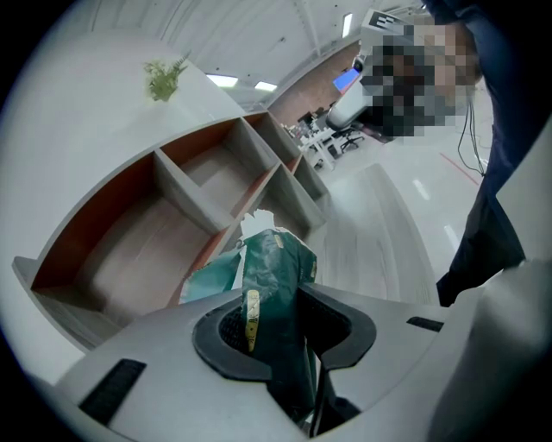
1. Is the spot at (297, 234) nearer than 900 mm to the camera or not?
Yes
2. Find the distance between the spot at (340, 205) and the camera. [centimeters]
59.0 cm
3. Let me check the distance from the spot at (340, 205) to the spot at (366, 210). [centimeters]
14.4 cm
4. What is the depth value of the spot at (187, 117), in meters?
0.262 m
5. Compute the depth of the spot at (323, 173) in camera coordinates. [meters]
2.709 m
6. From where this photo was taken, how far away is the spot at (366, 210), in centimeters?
46.1 cm
